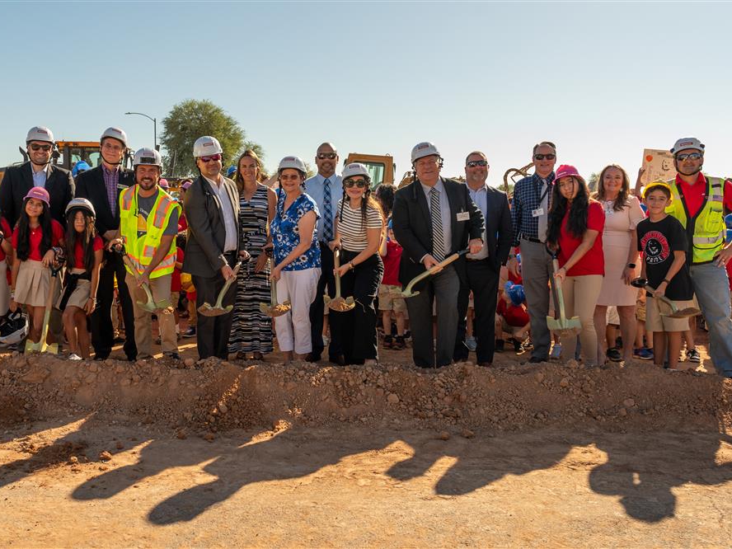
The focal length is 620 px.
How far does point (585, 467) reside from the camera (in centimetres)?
383

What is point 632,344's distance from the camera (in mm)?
5907

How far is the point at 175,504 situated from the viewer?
3.22 meters

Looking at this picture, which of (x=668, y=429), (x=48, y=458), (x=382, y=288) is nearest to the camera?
(x=48, y=458)

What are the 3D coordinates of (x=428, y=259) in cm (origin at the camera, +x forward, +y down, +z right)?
(505, -12, 51)

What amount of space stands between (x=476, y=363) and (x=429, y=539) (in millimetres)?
3243

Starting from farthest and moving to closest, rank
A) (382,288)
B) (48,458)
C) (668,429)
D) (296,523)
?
1. (382,288)
2. (668,429)
3. (48,458)
4. (296,523)

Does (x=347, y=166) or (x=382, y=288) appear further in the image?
(x=382, y=288)

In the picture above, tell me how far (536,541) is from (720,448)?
2.11m

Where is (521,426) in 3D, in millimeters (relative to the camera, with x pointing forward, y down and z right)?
(4596, 1126, 1149)

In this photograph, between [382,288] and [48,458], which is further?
[382,288]

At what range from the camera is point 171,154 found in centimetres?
3794

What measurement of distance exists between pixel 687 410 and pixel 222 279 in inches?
153

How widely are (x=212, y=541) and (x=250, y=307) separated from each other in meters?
3.22

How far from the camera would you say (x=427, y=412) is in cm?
466

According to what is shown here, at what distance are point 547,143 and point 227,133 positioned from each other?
37.4 m

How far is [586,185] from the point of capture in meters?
5.30

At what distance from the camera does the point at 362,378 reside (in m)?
4.84

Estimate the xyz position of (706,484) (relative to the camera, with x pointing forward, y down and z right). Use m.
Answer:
(3.63, 1.22, 1.98)

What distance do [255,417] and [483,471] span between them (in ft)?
5.66

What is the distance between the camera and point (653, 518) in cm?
317

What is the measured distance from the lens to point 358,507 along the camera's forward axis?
3.24 meters

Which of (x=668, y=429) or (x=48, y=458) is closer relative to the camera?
(x=48, y=458)
